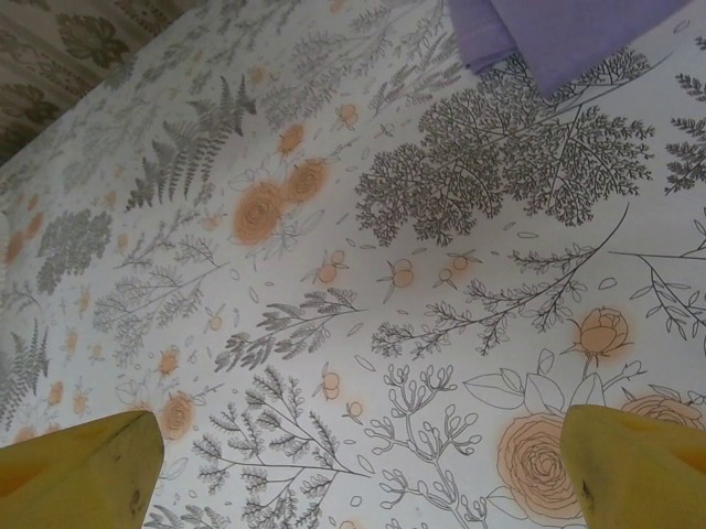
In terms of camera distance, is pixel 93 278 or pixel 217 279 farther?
pixel 93 278

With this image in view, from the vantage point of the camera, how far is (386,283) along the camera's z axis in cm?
22.6

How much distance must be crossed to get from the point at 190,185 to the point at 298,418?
207mm

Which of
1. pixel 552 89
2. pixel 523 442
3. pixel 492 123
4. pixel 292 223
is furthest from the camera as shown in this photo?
pixel 292 223

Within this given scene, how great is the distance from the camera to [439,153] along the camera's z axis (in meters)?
0.232

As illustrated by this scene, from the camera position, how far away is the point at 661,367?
158 mm

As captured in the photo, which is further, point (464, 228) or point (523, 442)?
point (464, 228)

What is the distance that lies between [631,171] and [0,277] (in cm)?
58.9

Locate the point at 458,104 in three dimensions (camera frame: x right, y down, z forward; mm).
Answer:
(56, -88, 234)

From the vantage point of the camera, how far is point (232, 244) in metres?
0.295

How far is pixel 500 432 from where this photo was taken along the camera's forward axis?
17.9cm

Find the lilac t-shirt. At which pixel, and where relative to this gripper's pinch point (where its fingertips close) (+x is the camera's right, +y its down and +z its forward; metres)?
(563, 33), offset (0.091, -0.139, 0.097)

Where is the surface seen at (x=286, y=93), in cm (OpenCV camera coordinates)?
(-5.1, -12.4, 31.1)

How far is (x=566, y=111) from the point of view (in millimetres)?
203

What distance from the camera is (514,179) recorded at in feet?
0.678

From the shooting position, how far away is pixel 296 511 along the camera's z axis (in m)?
0.215

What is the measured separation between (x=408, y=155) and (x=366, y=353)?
11.1cm

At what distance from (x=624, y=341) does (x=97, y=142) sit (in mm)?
492
